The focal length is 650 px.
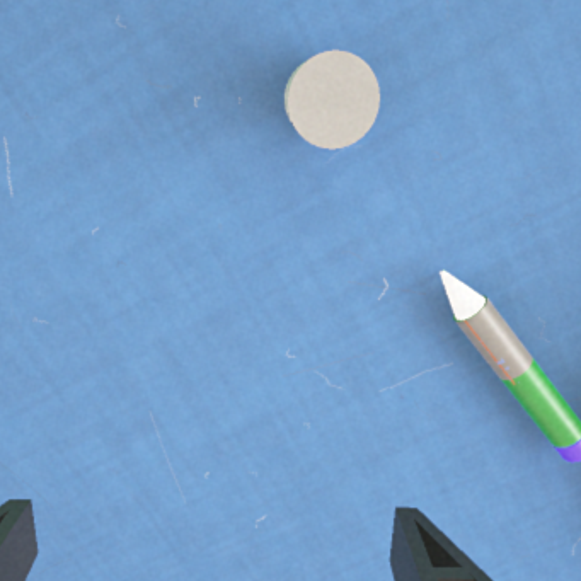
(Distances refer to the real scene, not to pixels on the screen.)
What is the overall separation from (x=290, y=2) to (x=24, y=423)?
187 millimetres

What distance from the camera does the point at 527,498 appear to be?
0.909 ft

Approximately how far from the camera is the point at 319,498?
10.78 inches

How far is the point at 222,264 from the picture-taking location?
0.243m

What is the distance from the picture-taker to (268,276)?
24.5cm

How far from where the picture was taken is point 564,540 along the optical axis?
284mm

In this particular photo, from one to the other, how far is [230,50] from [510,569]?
0.246 metres

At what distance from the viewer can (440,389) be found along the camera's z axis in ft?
0.855

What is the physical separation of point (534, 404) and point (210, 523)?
0.143 m

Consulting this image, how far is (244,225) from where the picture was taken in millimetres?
239

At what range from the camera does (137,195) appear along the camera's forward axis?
23.4 cm

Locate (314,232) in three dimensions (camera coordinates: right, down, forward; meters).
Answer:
(0.008, -0.021, 0.241)

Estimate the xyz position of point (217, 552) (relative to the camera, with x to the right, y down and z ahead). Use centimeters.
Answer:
(-3.3, 11.8, 28.1)

